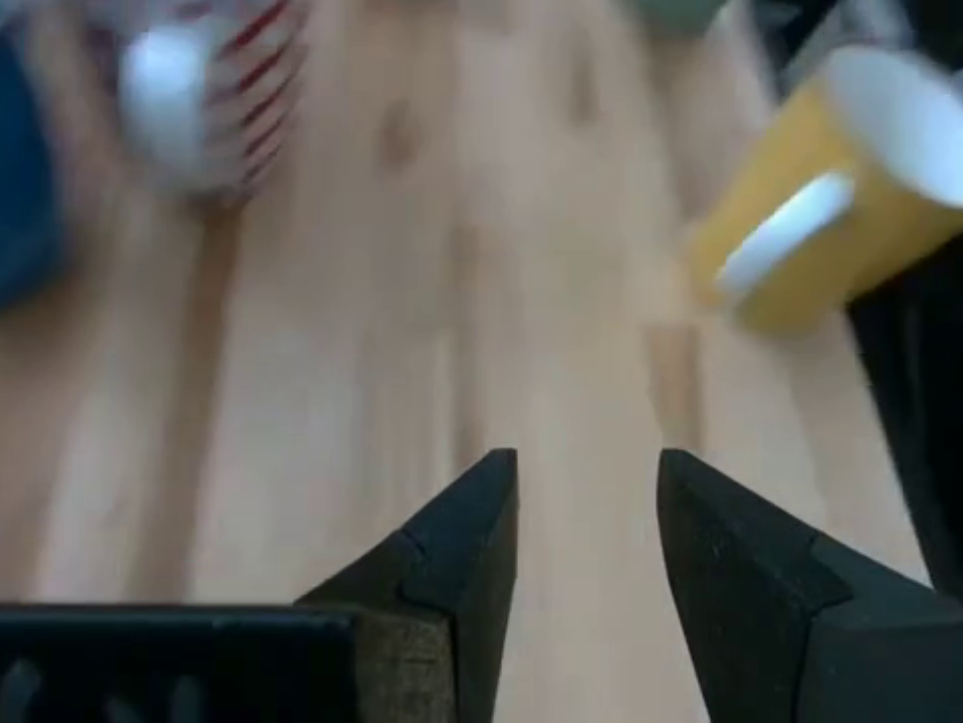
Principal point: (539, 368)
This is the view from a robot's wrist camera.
from the fingertips to the white handle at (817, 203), what's the x, y, z offset in m? axes are x right, y down, z forward.
Answer:
(0.092, -0.079, 0.128)
